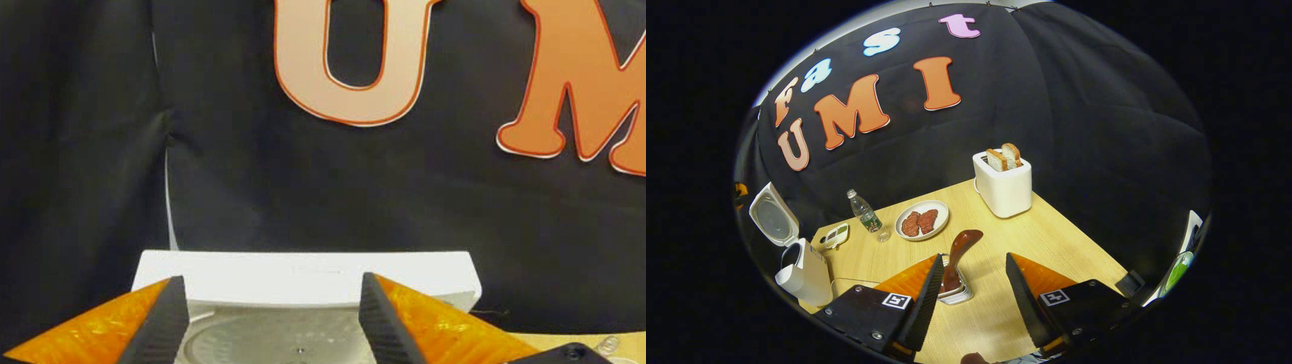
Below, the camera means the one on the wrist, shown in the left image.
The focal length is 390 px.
**Which sits in front relative to the camera, point column 529, row 217 or point column 272, row 43?**
point column 529, row 217

**Which of point column 388, row 172 and point column 402, row 297 is at the greater distance from the camera?**
point column 388, row 172

**Quick sanity check: point column 474, row 246 more than 0.3 m out from the camera? Reply YES or NO.**
YES

**Find the distance between point column 123, row 163 and the camera.**
0.790 m

**I need to know if point column 115, row 319 is closer than 0.28 m to the camera. Reply YES or NO.**
YES

**Next, the distance between point column 115, row 319 and point column 272, row 43.**
0.755 m

